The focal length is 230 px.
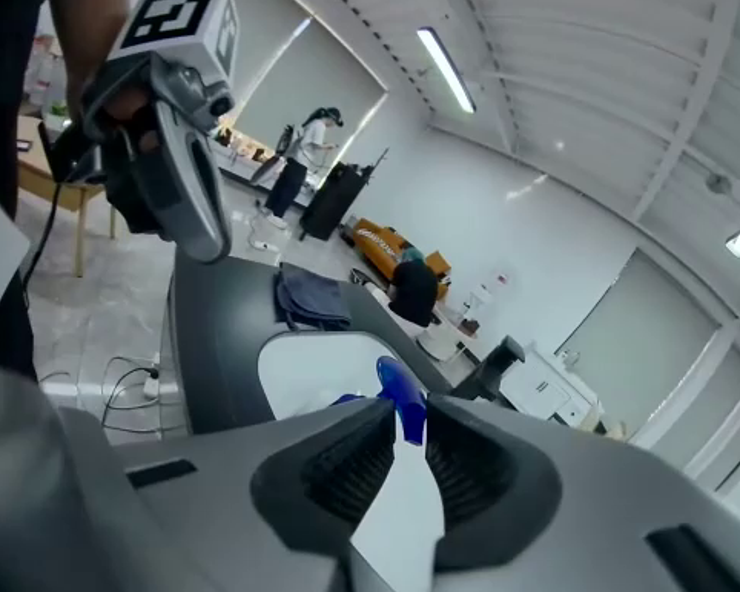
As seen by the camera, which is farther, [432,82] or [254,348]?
[432,82]

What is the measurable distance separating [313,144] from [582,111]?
2782 mm

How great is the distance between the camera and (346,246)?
379.1 centimetres

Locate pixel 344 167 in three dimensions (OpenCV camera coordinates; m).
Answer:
(-0.369, -1.630, 2.756)

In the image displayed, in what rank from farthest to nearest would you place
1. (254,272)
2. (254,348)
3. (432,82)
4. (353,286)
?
(432,82)
(353,286)
(254,272)
(254,348)

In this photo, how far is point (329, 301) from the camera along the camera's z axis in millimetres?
476

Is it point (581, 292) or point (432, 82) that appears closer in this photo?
point (581, 292)

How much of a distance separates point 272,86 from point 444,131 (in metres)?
2.86

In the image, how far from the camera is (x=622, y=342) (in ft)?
5.69

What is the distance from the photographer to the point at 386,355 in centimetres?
50.0

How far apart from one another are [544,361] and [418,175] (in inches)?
134.39

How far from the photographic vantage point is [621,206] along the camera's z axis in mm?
1669

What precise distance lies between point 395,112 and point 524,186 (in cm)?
254.6

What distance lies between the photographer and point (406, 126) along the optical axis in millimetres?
3577

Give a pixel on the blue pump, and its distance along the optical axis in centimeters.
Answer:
(401,405), 10.6 centimeters

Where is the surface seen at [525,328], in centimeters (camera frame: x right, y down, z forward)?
(191.1, 44.4, 246.7)

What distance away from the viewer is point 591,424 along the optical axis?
0.28 metres

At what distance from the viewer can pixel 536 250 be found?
2.43 m
